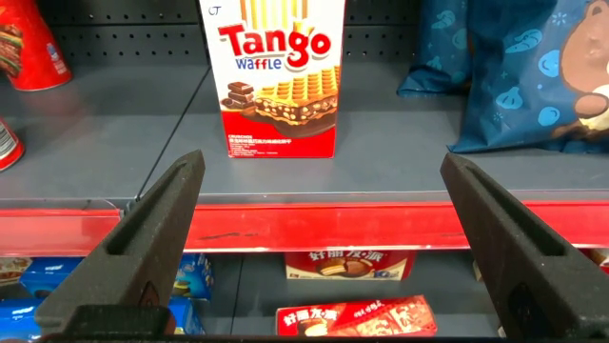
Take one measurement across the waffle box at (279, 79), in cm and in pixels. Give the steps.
Real size: about 10.6 cm
Endpoints: (214, 79), (340, 79)
Size in pixels = 340 - 214 = 126 px
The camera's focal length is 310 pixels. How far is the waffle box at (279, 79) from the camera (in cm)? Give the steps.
Depth = focal length * real size / size in pixels = 310 * 10.6 / 126 = 26.1 cm
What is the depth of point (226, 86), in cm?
26.0
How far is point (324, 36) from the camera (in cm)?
24.4
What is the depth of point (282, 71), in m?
0.258
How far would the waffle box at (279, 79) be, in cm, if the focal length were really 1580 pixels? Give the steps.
Depth = focal length * real size / size in pixels = 1580 * 10.6 / 126 = 132.9 cm
